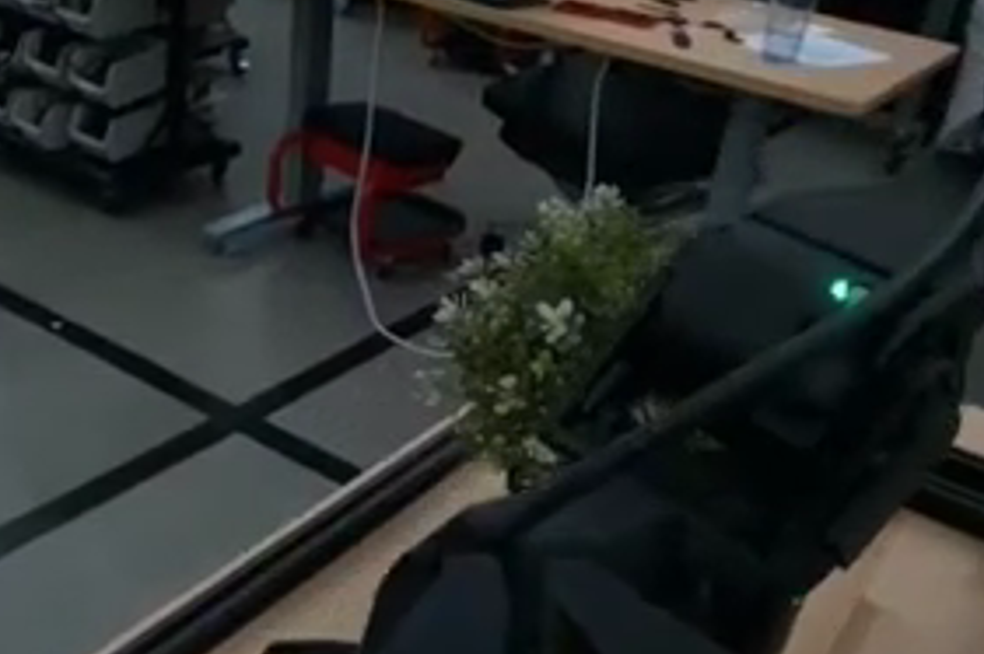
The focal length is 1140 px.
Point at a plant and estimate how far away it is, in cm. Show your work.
Location: (544, 299)
Edge pixels: (467, 435), (603, 191)
Span in pixels = sqrt((603 - 467)^2 + (435 - 191)^2) = 279 px
Real span ≈ 14.4 cm
Depth = focal length * real span / span in pixels = 1140 * 14.4 / 279 = 58.8 cm
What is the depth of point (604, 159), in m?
2.687
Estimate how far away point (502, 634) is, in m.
0.092
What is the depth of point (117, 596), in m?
1.986
